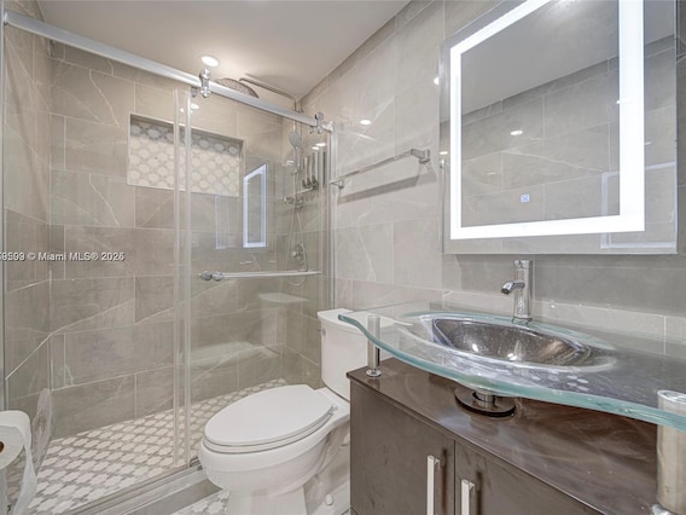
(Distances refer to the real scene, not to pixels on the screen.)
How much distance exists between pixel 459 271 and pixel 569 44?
0.77 m

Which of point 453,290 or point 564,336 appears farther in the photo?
point 453,290

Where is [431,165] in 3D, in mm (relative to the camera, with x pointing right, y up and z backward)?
(387, 397, -1245)

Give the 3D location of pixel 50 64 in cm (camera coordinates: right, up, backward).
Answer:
(-159, 105, -169)

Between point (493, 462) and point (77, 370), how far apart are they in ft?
7.43

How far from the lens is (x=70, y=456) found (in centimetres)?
165

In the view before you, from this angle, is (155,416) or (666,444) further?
(155,416)

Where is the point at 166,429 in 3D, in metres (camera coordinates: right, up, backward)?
(-1.08, -1.06, -1.86)

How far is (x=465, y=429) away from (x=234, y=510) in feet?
3.52

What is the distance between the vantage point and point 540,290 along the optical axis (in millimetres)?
886

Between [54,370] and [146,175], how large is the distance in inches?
49.0

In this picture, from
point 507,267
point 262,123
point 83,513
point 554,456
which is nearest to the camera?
point 554,456

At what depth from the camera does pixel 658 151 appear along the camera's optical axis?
675 millimetres

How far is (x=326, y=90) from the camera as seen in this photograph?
198 cm

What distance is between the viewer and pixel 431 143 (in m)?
1.25

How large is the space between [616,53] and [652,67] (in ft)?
0.32

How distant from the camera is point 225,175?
1638mm

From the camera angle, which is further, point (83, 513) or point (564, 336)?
point (83, 513)

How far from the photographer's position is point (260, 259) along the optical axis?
1.76 metres

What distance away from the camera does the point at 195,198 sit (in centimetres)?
154

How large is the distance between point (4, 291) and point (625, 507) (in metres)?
1.77

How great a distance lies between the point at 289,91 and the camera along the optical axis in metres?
2.19

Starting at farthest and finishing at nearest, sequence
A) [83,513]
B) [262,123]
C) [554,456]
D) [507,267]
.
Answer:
[262,123] > [83,513] > [507,267] > [554,456]
